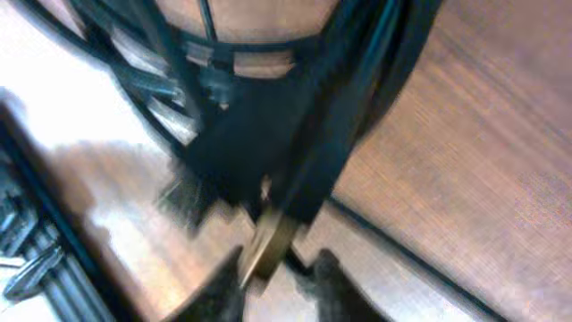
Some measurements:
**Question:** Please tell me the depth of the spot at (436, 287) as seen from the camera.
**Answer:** 19.4 centimeters

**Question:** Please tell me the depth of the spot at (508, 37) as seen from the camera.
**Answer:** 18.2 centimeters

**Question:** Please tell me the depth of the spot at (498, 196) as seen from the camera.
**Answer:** 18.3 centimeters

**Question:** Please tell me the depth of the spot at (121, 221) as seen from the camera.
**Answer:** 28.6 centimeters

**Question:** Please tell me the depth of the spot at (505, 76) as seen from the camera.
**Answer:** 18.2 centimeters

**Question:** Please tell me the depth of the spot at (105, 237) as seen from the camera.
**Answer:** 29.3 centimeters

